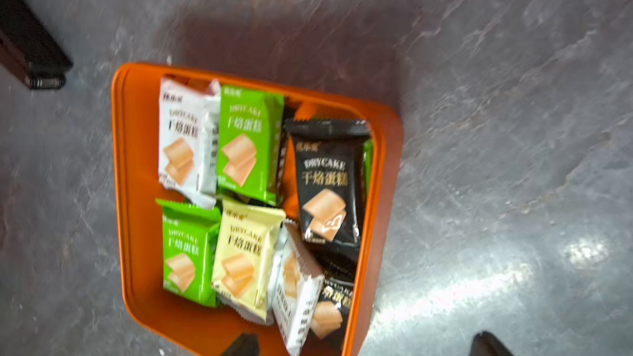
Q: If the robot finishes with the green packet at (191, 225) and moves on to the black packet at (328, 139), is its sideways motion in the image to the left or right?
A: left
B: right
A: B
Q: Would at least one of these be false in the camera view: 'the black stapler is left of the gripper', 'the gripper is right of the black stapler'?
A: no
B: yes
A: A
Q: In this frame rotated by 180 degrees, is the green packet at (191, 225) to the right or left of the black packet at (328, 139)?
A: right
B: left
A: A
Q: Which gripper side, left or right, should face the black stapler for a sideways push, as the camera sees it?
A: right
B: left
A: B
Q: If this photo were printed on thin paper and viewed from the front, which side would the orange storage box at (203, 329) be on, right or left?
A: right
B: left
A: B
